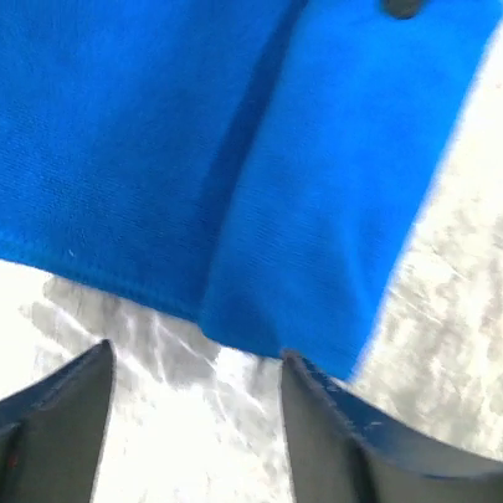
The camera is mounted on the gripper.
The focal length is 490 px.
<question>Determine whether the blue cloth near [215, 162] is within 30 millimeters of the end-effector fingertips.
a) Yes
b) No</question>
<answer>b)</answer>
